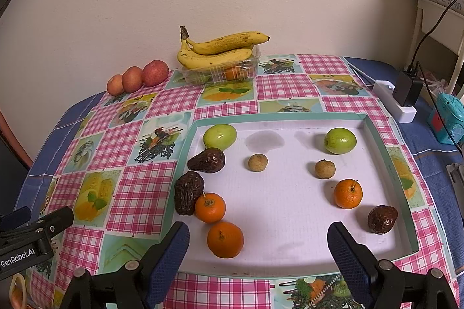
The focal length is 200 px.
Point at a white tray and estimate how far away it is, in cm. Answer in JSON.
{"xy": [291, 207], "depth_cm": 24.2}
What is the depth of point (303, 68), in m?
0.456
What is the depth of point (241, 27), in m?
0.452
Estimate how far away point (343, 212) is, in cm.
23.0
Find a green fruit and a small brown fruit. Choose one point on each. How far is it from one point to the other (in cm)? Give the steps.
Green fruit: pixel (219, 136), depth ≈ 28.2 cm
Small brown fruit: pixel (257, 163), depth ≈ 26.3 cm
Gap in the image plane ≈ 6.6 cm
Depth gap = 28.2 − 26.3 = 1.9 cm
Total distance = √(gap in the image plane² + depth gap²) = √(6.6² + 1.9²) = 6.9 cm
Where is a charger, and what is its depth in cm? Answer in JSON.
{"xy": [407, 90], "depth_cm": 27.9}
